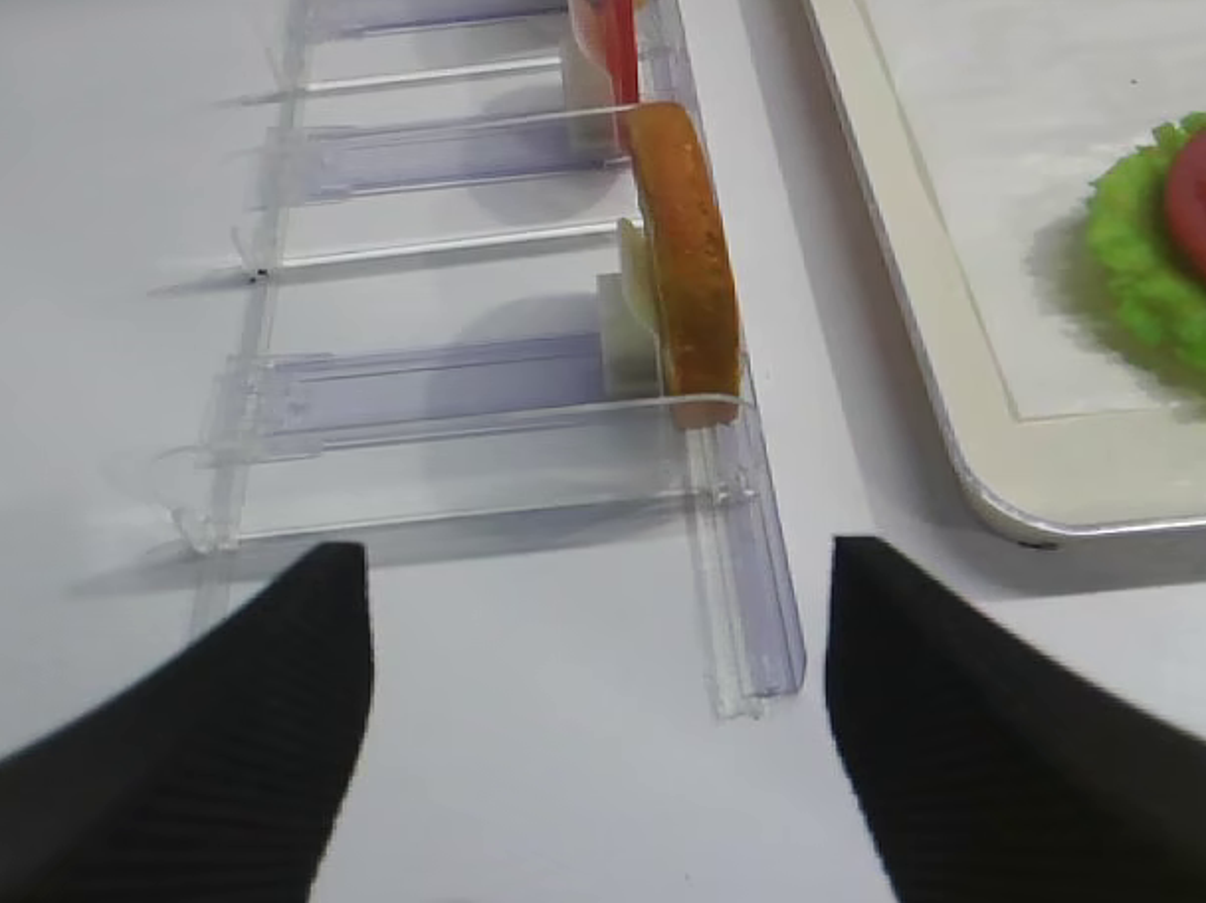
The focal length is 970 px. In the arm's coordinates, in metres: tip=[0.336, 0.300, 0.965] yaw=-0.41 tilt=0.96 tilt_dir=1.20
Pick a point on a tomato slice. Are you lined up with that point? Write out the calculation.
Tomato slice: pixel (1195, 181)
Where the gripper would land if it went straight down: (627, 833)
Gap right in the image: about 0.199 m
Gap up in the image: about 0.197 m
Image right, in the arm's axes = (cos(yaw), sin(yaw)) = (cos(-0.41), sin(-0.41)) = (0.917, -0.399)
Image up, in the arm's axes = (-sin(yaw), cos(yaw)) = (0.399, 0.917)
Move = gap right * image right + gap up * image up = 0.199 * (0.917, -0.399) + 0.197 * (0.399, 0.917) = (0.261, 0.101) m
Target = tip + move = (0.336, 0.300) + (0.261, 0.101) = (0.597, 0.401) m
Length of the move = sqrt(0.261^2 + 0.101^2) = 0.280 m
Lined up (within 0.02 m)? 0.280 >= 0.02, so no
